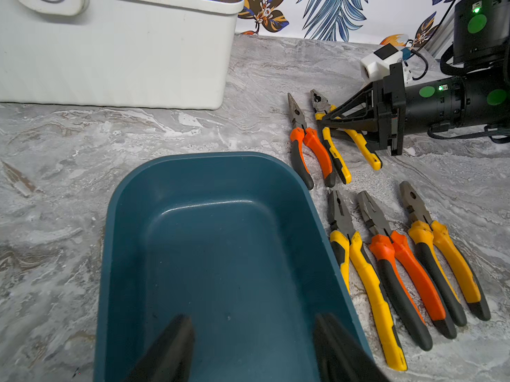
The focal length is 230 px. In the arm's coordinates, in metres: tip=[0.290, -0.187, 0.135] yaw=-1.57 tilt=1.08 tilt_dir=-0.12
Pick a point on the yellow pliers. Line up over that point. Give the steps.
Yellow pliers: at (330, 142)
Spot straight below the gripper: (221, 347)
Error right in the picture ~ 0.134 m
Error up in the picture ~ 0.234 m
Picture right, in the arm's axes = (cos(yaw), sin(yaw)) = (cos(-1.57), sin(-1.57)) = (0.001, -1.000)
Picture up, in the arm's axes = (-sin(yaw), cos(yaw)) = (1.000, 0.001)
Move = error right * picture right + error up * picture up = 0.134 * (0.001, -1.000) + 0.234 * (1.000, 0.001) = (0.234, -0.134) m
New position = tip + move = (0.290, -0.187) + (0.234, -0.134) = (0.524, -0.321) m
Distance to move = sqrt(0.234**2 + (-0.134)**2) = 0.270 m
Lined up before moving (within 0.02 m)? 0.270 >= 0.02, so no
